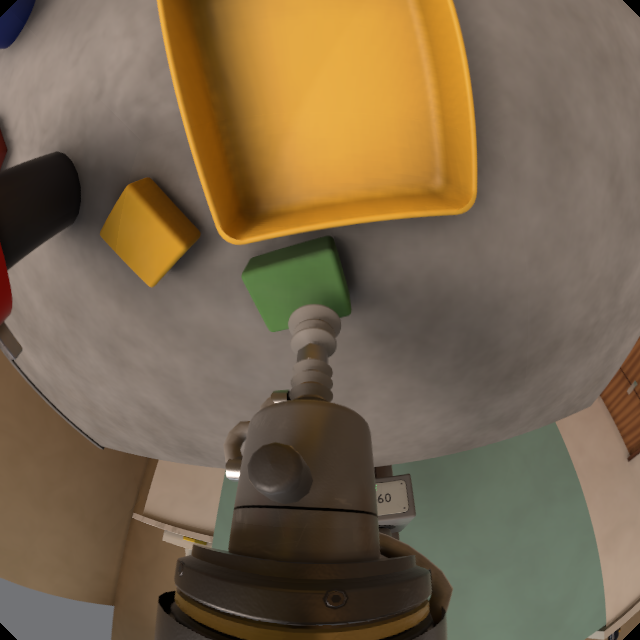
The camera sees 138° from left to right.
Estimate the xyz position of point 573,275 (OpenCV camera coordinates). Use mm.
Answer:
(203, -36, 141)

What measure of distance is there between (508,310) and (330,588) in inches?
8.03

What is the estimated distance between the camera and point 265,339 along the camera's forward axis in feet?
0.61

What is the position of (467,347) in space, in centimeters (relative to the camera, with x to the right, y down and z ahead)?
(11.8, 2.2, 19.0)

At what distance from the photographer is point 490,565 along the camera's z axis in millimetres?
621

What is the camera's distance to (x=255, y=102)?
3.56 inches

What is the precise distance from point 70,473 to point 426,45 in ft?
9.25

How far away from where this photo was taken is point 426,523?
2.906 ft

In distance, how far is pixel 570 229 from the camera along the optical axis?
0.391 ft

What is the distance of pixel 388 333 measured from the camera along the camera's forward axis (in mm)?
181

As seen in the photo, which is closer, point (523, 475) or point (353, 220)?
point (353, 220)

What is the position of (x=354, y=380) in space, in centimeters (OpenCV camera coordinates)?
(2.9, 5.0, 21.4)

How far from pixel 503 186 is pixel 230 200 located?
14.7cm

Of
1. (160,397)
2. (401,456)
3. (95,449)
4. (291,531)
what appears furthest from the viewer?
(95,449)

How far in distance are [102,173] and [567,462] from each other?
184.3cm

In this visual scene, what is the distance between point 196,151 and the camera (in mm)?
80

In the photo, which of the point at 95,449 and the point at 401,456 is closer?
the point at 401,456

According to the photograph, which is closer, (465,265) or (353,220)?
(353,220)

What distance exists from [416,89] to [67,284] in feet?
0.93

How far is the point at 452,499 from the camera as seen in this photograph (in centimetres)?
94.0

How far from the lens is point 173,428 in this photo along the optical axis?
0.30m

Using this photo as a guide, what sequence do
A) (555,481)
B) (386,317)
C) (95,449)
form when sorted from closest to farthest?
(386,317)
(555,481)
(95,449)

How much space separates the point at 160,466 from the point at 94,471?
101.6 centimetres
